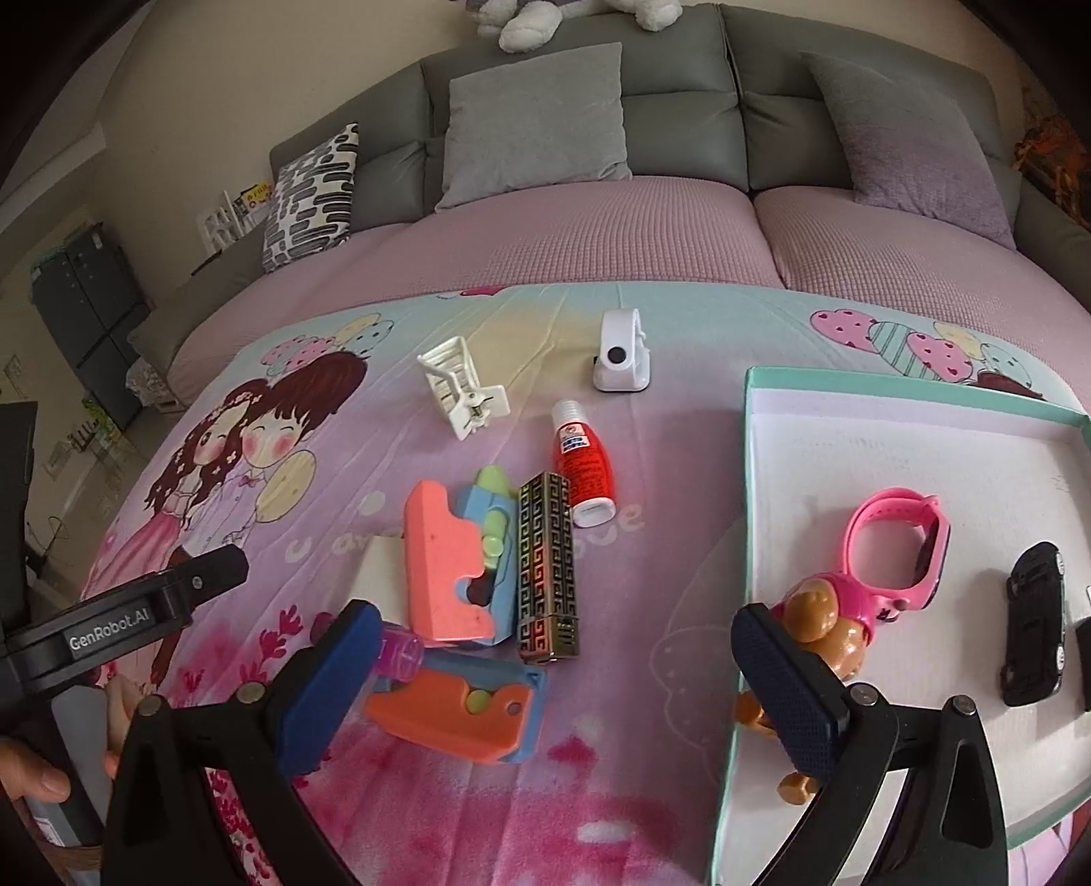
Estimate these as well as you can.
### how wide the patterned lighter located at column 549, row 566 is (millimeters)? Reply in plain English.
The patterned lighter located at column 549, row 566 is approximately 24 millimeters in width.

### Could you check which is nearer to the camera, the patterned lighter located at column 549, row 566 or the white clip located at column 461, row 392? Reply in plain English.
Of the patterned lighter located at column 549, row 566 and the white clip located at column 461, row 392, the lower depth value goes to the patterned lighter.

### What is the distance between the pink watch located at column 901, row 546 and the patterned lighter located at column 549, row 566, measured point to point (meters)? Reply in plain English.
The actual distance between the pink watch located at column 901, row 546 and the patterned lighter located at column 549, row 566 is close to 0.16 meters.

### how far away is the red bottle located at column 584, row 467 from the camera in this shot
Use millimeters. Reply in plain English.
Measured from the camera, the red bottle located at column 584, row 467 is 195 millimeters away.

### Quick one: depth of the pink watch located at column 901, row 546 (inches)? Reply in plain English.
The pink watch located at column 901, row 546 has a depth from the camera of 5 inches.

